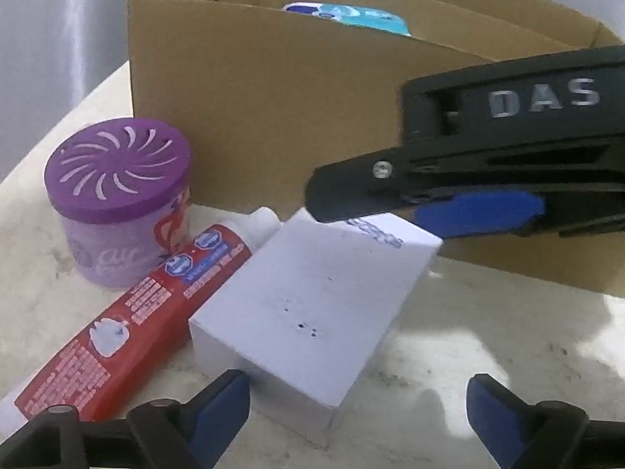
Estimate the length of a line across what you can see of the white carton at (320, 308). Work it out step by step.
Physical size ≈ 5.7 cm
Opposite edges: (244, 264), (380, 344)
Size in pixels = sqrt((380 - 244)^2 + (344 - 264)^2) = 158 px
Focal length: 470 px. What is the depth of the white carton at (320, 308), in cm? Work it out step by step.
Depth = focal length * physical size / size in pixels = 470 * 5.7 / 158 = 17.0 cm
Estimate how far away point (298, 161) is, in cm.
21.5
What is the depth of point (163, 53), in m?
0.176
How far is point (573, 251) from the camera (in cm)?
23.6
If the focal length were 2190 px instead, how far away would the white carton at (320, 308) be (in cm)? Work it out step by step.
Depth = focal length * physical size / size in pixels = 2190 * 5.7 / 158 = 79.0 cm
